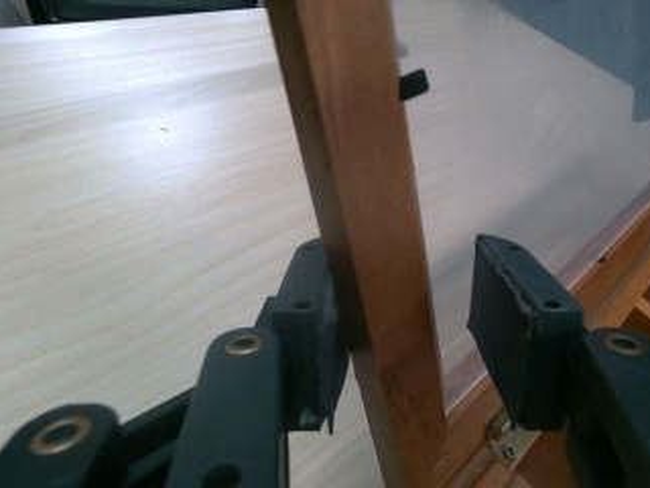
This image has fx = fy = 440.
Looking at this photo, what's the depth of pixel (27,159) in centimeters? 23.0 centimetres
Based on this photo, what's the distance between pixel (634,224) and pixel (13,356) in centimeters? 25.6 centimetres
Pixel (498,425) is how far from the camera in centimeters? 11.1 centimetres
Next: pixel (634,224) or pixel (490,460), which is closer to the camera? Pixel (490,460)
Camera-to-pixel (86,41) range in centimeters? 30.8 centimetres
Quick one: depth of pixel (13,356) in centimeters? 16.7 centimetres
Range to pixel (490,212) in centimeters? 11.0 centimetres
